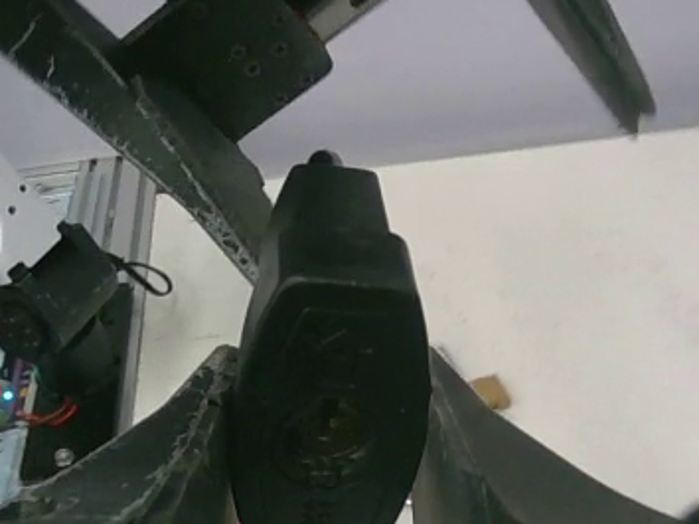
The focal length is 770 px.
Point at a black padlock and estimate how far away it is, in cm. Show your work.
Pixel: (330, 396)
Edge pixels: (242, 349), (429, 382)
Apparent size = √((429 - 242)² + (382 - 349)²) = 190 px
Physical size ≈ 2.7 cm
Distance from the camera = focal length · physical size / apparent size = 770 · 2.7 / 190 = 10.9 cm
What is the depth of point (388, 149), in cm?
90.1
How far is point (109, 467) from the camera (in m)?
0.087
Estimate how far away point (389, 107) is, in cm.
86.4
